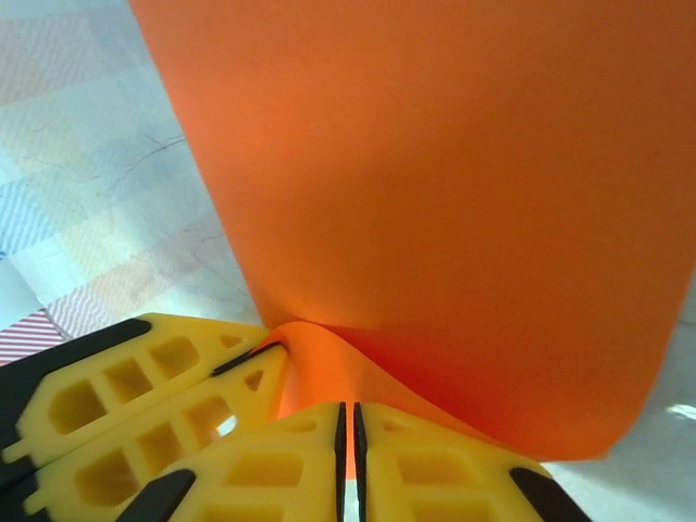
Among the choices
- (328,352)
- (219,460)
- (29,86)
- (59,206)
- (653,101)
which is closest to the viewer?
(653,101)

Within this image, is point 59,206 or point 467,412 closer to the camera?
point 467,412

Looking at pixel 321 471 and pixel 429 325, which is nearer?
pixel 321 471

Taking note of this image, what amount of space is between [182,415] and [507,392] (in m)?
0.073

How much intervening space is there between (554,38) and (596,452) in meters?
0.067

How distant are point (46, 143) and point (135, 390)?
0.438ft

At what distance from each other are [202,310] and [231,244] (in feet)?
0.194

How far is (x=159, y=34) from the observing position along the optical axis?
0.089 m

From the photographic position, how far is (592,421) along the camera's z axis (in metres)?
0.070

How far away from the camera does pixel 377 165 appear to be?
7.0 centimetres

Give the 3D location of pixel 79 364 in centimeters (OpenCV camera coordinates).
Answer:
(-6.3, 2.5, 10.2)

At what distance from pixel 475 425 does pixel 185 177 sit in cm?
9.6

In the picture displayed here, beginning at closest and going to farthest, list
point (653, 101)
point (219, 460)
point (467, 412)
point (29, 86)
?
point (653, 101) → point (219, 460) → point (467, 412) → point (29, 86)

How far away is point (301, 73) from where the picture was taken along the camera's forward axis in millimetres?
70

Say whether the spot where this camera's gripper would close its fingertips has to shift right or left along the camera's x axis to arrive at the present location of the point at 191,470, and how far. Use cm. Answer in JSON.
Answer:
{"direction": "left", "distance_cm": 2.4}

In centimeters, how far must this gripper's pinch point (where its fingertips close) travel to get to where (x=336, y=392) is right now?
2.4

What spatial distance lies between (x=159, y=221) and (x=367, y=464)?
11.5 centimetres

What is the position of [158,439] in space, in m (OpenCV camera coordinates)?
(-0.043, 0.041, 0.098)

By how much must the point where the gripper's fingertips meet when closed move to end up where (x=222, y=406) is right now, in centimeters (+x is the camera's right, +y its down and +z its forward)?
(-3.2, 0.2, 1.6)

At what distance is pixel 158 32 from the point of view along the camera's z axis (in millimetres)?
88

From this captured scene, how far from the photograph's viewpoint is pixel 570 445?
2.99 inches

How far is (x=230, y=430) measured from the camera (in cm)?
10.8

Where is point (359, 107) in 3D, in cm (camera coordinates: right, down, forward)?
(0.3, -2.4, 6.6)

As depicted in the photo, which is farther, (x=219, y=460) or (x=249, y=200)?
(x=249, y=200)

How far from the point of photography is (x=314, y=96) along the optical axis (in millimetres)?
70

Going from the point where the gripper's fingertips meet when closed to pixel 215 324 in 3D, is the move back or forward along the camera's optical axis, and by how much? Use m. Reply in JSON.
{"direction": "forward", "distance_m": 0.028}

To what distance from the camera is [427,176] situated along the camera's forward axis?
0.213 ft
